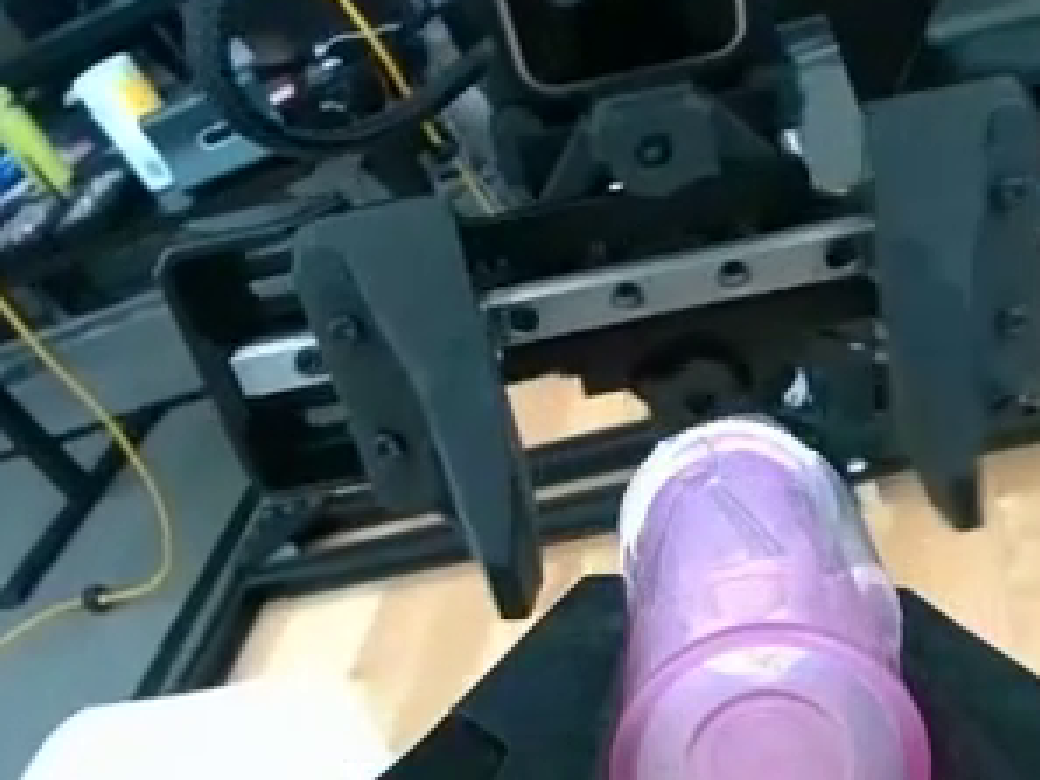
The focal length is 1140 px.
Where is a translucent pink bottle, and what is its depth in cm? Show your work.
Position in the image: (772, 753)
Endpoints: (628, 666), (898, 666)
Apparent span = 898 - 628 = 270 px
Real span: about 1.9 cm
Distance = focal length * real span / apparent span = 1140 * 1.9 / 270 = 8.0 cm
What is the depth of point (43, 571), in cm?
292.4
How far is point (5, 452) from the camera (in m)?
3.68
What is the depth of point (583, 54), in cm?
21.0
